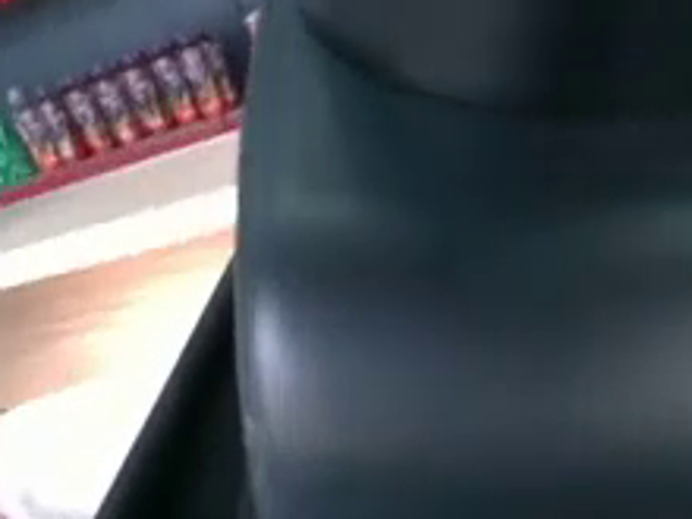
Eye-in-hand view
3D distance between the spot at pixel (121, 51) and the spot at pixel (385, 1) ... 2.28 m
the spot at pixel (202, 114) z-depth ... 1.99 m
distant one of the spot at pixel (121, 51), the spot at pixel (385, 1) ... The spot at pixel (121, 51)
straight-line distance the spot at pixel (95, 58) to the spot at pixel (202, 114) ... 0.42 m
the spot at pixel (95, 77) depth estimate ... 2.09 m
nearer item, the spot at pixel (561, 423) vs the spot at pixel (83, 33) ... The spot at pixel (561, 423)
